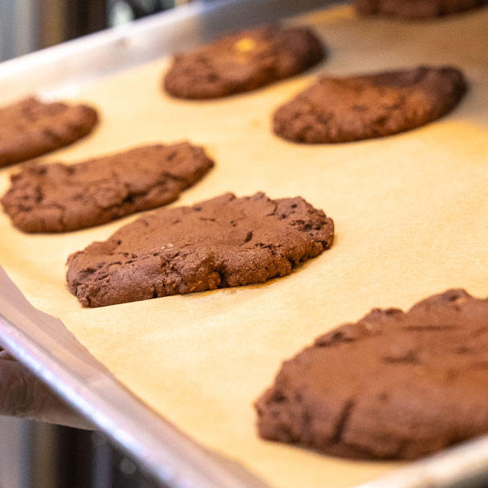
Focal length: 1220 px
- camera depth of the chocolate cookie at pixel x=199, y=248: 443 mm.
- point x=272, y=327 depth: 403 mm.
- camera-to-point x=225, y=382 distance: 380 mm.
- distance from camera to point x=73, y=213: 510 mm.
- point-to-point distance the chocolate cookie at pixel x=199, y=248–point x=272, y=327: 53 mm.
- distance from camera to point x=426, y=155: 499 mm.
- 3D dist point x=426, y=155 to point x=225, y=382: 170 mm.
